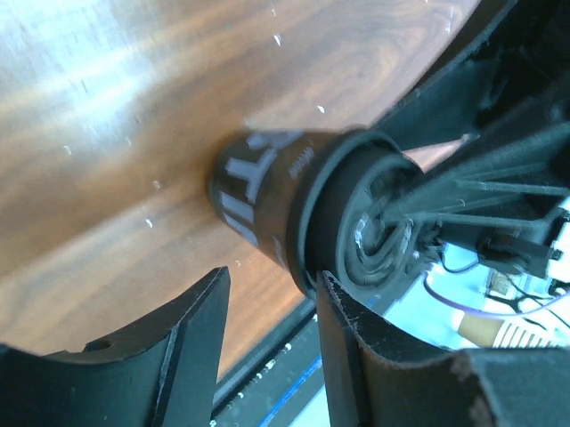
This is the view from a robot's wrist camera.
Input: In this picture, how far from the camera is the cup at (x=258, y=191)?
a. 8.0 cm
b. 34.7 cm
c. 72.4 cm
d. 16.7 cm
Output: d
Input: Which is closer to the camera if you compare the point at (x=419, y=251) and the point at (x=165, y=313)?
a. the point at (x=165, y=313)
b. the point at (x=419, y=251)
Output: a
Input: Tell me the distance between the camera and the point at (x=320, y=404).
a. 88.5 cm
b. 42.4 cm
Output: b
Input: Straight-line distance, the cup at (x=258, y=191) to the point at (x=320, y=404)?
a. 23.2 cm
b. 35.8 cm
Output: b
